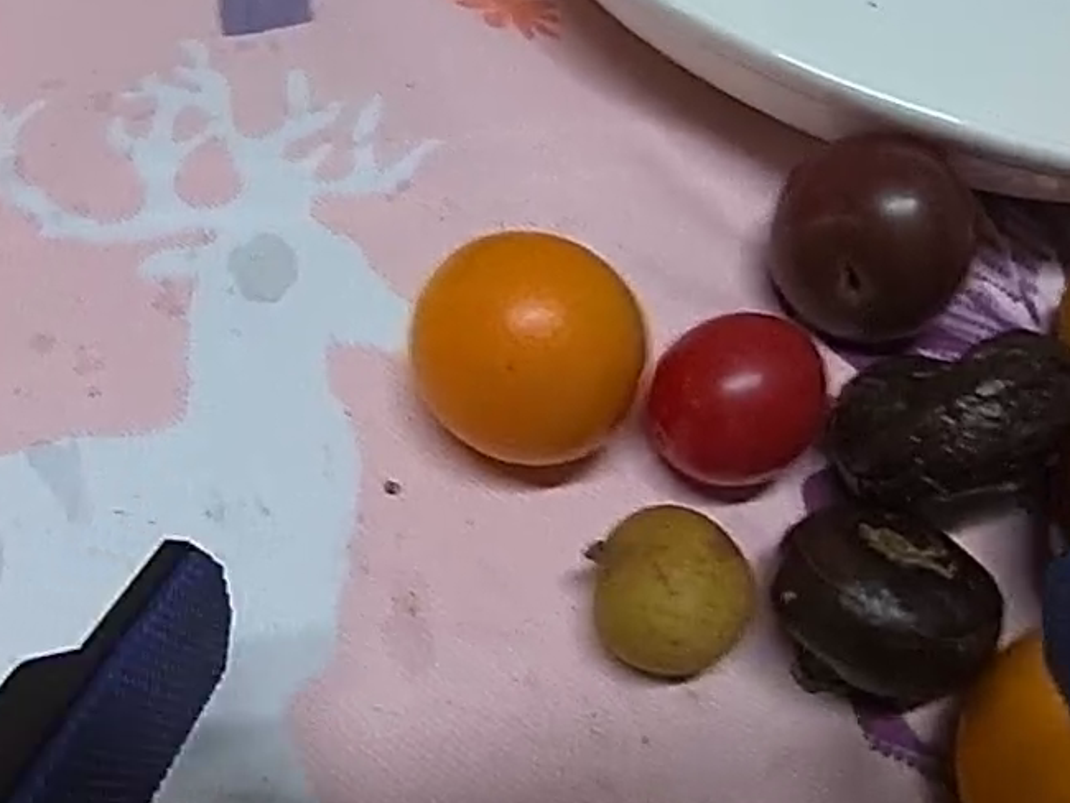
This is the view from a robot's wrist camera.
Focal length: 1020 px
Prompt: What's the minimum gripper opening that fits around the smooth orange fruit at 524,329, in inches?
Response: 1.5 in

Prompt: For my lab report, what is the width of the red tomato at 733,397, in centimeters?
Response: 3.0 cm

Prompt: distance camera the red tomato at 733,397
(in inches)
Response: 6.3 in

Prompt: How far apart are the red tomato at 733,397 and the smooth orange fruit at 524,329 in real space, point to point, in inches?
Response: 1.4 in

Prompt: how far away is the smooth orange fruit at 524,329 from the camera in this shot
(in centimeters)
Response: 15.3 cm

